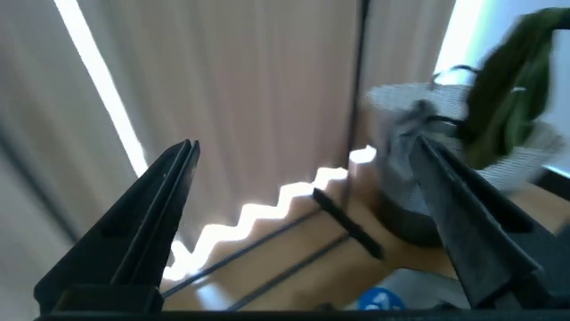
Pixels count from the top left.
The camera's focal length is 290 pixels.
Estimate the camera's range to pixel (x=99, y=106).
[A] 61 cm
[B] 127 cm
A
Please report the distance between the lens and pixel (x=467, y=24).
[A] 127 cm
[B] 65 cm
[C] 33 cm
A
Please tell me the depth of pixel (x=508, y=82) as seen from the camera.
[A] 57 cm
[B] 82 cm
A
